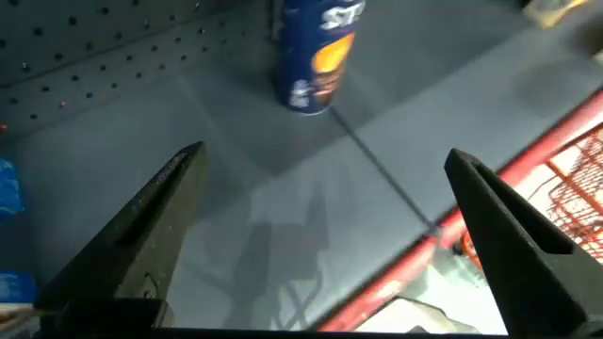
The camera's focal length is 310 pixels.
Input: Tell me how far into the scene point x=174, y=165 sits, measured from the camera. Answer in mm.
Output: 106 millimeters
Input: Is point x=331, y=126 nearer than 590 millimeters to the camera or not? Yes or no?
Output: yes
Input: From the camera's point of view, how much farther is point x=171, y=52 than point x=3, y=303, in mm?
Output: 117 millimeters
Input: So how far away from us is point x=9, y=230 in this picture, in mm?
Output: 243 millimeters
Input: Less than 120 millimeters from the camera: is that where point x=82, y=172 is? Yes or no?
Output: no
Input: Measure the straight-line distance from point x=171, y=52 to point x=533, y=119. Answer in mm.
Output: 403 millimeters
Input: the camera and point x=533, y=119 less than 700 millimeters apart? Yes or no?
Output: yes
